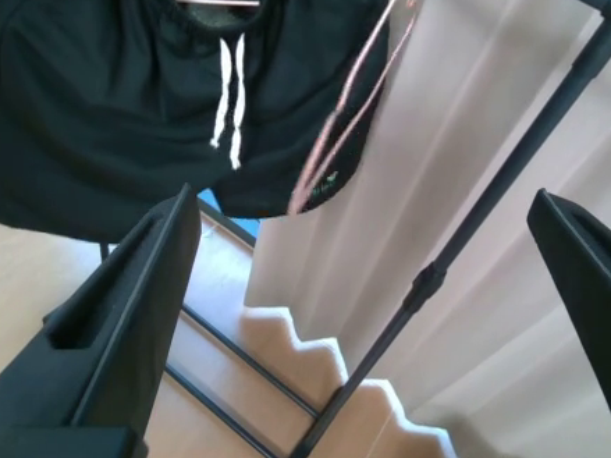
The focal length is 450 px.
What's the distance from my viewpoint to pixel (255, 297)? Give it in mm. Approximately 1367 millimetres.
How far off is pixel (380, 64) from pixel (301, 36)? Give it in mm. Approximately 138 millimetres.
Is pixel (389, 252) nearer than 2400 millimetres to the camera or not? Yes.
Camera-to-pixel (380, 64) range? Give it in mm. Approximately 673 millimetres.
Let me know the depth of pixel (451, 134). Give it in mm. Approximately 779 millimetres.
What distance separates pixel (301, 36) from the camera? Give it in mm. Approximately 603 millimetres.
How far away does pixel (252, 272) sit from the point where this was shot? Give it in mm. Approximately 1265 millimetres.
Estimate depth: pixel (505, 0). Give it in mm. Approximately 602 millimetres.
